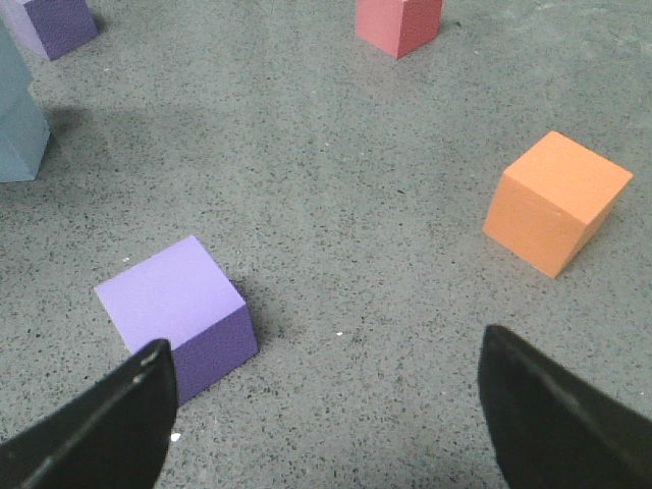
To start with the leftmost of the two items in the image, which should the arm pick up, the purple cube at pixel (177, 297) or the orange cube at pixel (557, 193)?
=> The purple cube.
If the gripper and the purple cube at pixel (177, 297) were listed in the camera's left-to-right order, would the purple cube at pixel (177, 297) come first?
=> Yes.
